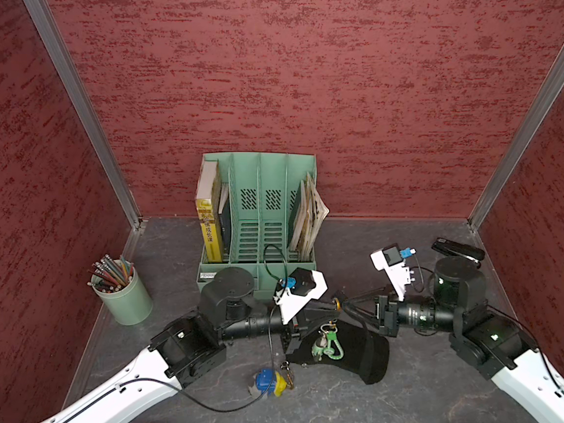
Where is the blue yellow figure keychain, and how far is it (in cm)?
(270, 383), 82.6 cm
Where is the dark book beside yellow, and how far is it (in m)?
(224, 212), 0.998 m
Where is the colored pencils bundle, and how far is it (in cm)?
(108, 275), 91.0 cm
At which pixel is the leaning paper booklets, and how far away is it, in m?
(313, 211), 0.953 m
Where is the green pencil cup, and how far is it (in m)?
(121, 291), 0.860 m
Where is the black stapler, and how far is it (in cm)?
(471, 256), 108.8 cm
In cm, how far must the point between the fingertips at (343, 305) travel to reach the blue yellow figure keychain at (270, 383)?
30.8
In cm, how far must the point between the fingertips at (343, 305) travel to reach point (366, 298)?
5.0
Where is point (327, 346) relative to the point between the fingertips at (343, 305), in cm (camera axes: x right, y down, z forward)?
-2.7, 8.0, 1.7
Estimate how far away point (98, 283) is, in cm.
91.0
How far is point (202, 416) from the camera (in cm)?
82.8
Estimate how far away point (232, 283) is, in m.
0.486
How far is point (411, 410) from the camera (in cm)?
84.4
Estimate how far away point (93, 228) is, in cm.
101.6
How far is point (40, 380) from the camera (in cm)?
79.7
